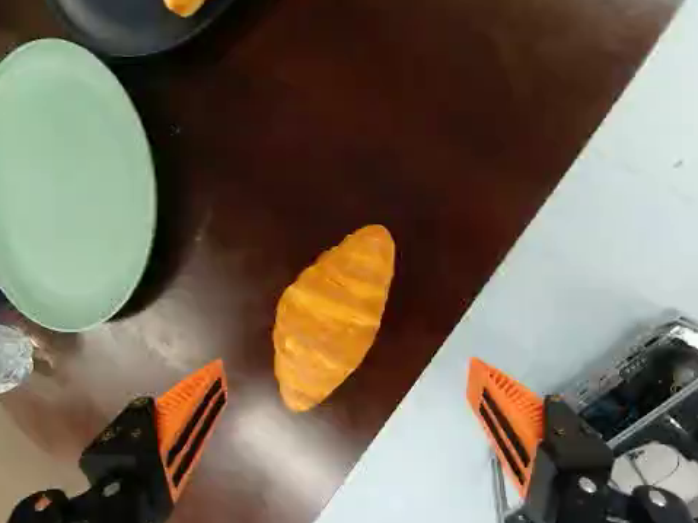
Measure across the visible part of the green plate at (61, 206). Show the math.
Real size ≈ 25.4 cm
Edge pixels: (61, 41), (61, 329)
Size in pixels = 329 - 41 = 288 px
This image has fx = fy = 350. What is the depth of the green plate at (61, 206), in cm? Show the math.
Depth = focal length · real size / size in pixels = 350 · 25.4 / 288 = 30.9 cm
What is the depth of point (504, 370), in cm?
93.4
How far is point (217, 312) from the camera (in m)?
0.291
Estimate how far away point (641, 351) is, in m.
0.770
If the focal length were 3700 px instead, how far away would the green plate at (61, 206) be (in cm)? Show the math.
Depth = focal length · real size / size in pixels = 3700 · 25.4 / 288 = 326.3 cm
